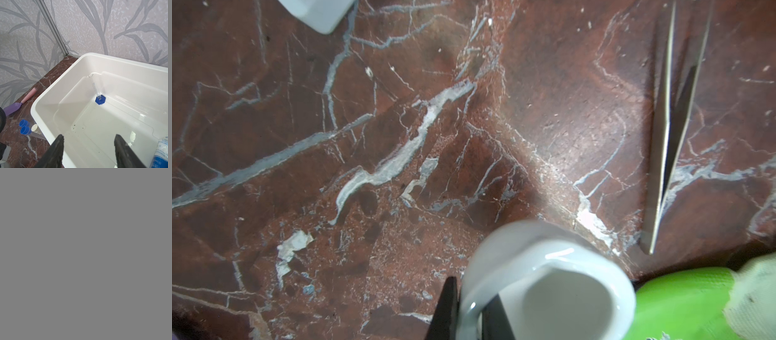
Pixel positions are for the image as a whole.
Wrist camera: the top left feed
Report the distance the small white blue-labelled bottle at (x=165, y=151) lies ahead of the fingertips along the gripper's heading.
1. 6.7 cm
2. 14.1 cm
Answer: 1
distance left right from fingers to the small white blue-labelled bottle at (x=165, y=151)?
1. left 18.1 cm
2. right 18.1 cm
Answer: 2
